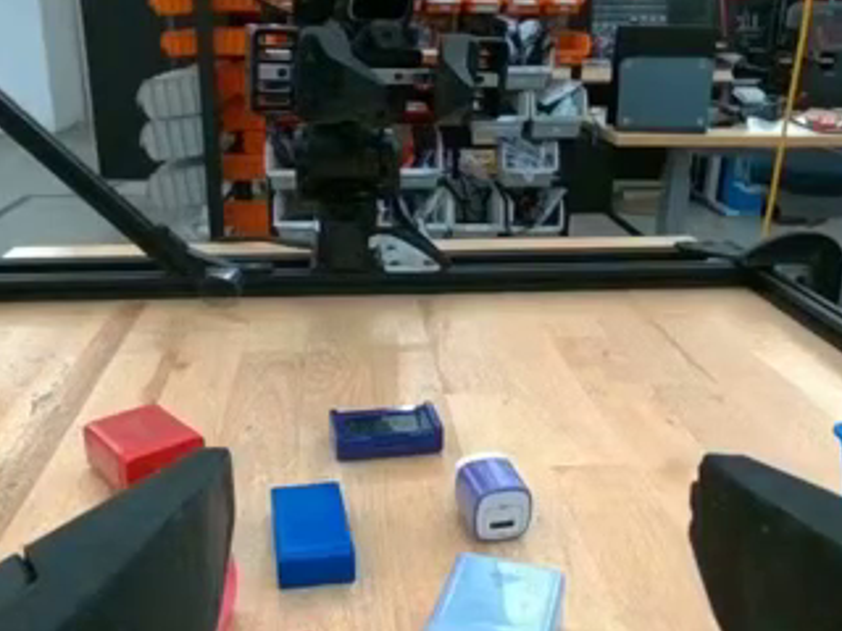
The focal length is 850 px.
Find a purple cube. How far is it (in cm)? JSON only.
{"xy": [490, 498], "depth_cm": 39.3}
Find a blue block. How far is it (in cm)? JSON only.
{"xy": [314, 532], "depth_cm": 38.5}
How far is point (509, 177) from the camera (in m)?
2.303
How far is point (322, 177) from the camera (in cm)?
71.5
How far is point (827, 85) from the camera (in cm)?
281.6
